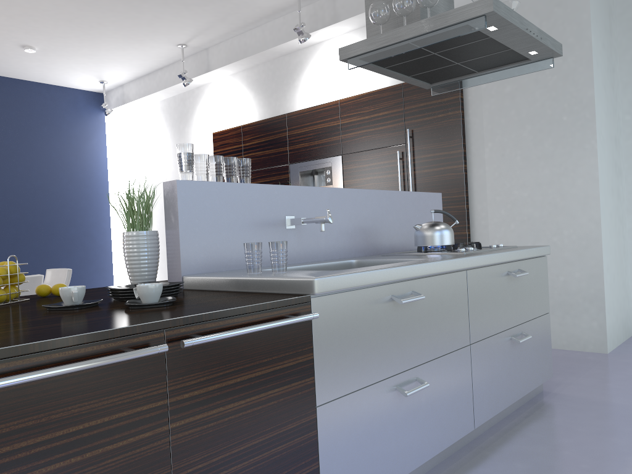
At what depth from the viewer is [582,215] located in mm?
4379

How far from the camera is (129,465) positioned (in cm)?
127

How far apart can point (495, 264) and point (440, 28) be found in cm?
122

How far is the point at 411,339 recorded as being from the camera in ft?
7.22

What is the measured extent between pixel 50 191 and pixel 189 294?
23.2 feet

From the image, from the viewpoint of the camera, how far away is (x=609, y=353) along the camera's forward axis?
4290 mm

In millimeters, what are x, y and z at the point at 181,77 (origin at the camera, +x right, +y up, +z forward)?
(-1679, 1986, 6814)

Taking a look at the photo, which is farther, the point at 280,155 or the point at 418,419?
the point at 280,155

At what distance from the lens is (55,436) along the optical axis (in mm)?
1149

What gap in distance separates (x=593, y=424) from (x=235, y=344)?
7.20 ft

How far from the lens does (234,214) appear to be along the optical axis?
2.45 m

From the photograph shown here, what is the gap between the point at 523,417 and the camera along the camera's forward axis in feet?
9.75

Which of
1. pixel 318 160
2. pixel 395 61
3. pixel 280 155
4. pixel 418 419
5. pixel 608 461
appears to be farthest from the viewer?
pixel 280 155

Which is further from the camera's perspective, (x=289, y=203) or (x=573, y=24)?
(x=573, y=24)

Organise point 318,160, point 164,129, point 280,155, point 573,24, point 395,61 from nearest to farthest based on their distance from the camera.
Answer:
1. point 395,61
2. point 573,24
3. point 318,160
4. point 280,155
5. point 164,129

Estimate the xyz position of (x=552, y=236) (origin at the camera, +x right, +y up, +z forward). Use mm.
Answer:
(1963, 3, 4539)

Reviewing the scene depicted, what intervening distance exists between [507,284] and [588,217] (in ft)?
6.11

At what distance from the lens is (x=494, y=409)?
9.03ft

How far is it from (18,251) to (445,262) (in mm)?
7159

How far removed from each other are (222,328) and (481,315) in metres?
1.61

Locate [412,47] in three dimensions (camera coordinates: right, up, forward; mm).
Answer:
(495, 973, 2807)

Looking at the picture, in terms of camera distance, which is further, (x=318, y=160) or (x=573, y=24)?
(x=318, y=160)

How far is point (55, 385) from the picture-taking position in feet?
3.78
